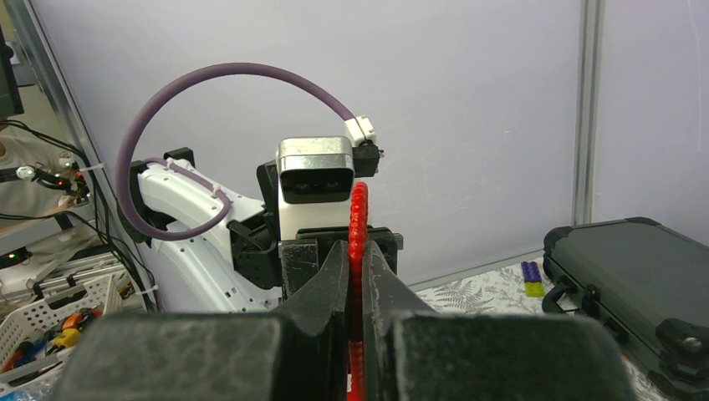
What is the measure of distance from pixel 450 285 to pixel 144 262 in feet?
2.071

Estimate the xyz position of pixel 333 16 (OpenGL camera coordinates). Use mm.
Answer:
(-46, 350, -668)

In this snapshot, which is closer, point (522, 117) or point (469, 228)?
point (522, 117)

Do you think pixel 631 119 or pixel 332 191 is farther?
pixel 631 119

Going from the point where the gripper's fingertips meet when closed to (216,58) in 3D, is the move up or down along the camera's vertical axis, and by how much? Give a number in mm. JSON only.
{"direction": "up", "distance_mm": 283}

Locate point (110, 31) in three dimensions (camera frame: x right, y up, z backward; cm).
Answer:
(-41.9, 29.4, -60.6)

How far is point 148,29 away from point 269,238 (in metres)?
0.513

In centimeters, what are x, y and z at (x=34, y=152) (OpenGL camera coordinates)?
(-115.3, 18.7, -127.6)

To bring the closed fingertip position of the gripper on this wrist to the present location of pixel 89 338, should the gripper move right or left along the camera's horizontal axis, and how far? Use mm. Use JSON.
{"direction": "left", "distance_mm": 24}

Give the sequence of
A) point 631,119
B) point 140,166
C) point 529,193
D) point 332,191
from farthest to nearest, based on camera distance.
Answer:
point 529,193 > point 631,119 > point 140,166 > point 332,191

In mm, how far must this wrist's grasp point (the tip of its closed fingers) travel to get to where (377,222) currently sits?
670

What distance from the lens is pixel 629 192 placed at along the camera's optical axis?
771 mm

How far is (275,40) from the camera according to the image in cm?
66.2

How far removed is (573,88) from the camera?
31.83 inches

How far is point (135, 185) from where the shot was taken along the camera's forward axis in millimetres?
442

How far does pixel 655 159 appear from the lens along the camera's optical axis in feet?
2.287

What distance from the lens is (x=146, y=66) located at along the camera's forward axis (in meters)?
0.633

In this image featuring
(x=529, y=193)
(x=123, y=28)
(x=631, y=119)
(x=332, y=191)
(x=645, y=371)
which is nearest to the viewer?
(x=332, y=191)

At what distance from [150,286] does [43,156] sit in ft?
3.225

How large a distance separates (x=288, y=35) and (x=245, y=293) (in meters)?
0.468

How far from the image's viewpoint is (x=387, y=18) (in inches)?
27.08

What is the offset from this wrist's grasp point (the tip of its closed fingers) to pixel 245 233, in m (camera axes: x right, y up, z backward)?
(-0.108, -0.009, -0.199)

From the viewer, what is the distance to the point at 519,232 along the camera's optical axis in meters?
0.903

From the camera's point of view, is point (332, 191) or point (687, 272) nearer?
point (332, 191)

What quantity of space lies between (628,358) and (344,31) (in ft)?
2.336

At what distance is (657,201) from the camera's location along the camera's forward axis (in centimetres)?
71.4

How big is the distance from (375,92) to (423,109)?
0.109m
